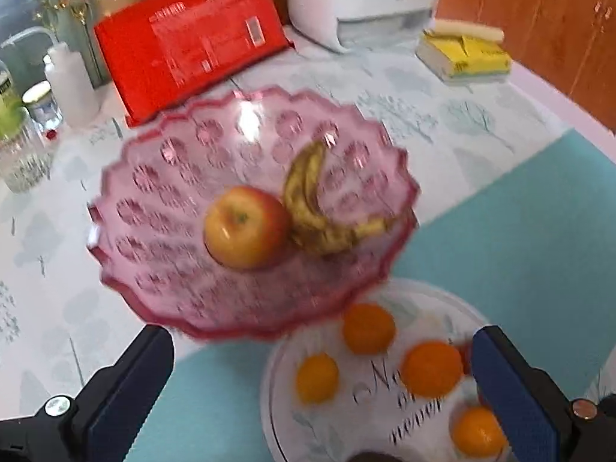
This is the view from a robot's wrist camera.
Operator: Could you tell me the width of the red-yellow apple at x=248, y=224 (inches)? Leave out the unit.
Robot: 2.6
Operator: Out of the red-yellow apple at x=248, y=224 and the pink scalloped plastic fruit bowl, which one is the farther away?
Robot: pink scalloped plastic fruit bowl
